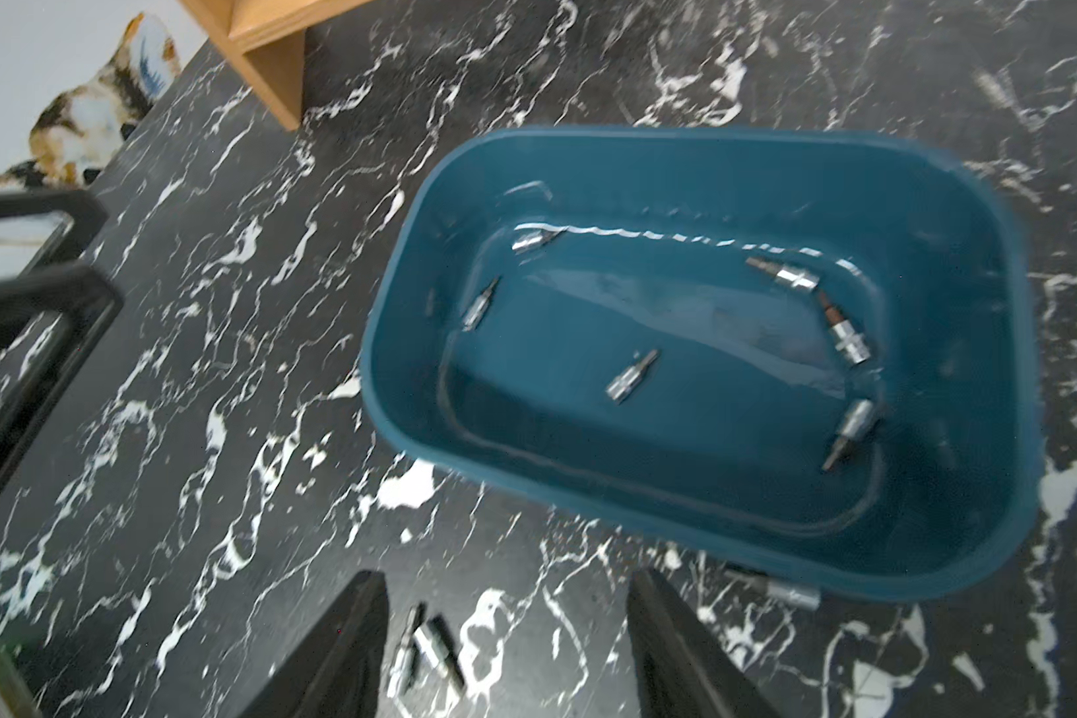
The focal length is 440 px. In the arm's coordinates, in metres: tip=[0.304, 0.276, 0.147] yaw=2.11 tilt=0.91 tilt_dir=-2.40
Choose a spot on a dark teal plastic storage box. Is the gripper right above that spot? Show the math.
Dark teal plastic storage box: at (692, 463)
Where the gripper would land: (578, 569)
Error right in the image ≈ 0.058 m
Error up in the image ≈ 0.044 m
Image right, in the arm's axes = (cos(yaw), sin(yaw)) = (cos(2.11), sin(2.11)) = (-0.513, 0.858)
Image up, in the arm's axes = (-sin(yaw), cos(yaw)) = (-0.858, -0.513)
Move = error right × image right + error up × image up = 0.058 × (-0.513, 0.858) + 0.044 × (-0.858, -0.513) = (-0.068, 0.027) m
Goal = tip + move = (0.304, 0.276) + (-0.068, 0.027) = (0.236, 0.303) m
Distance to move = √((-0.068)² + 0.027²) = 0.073 m
Lined up (within 0.02 m)? 0.073 ≥ 0.02, so no
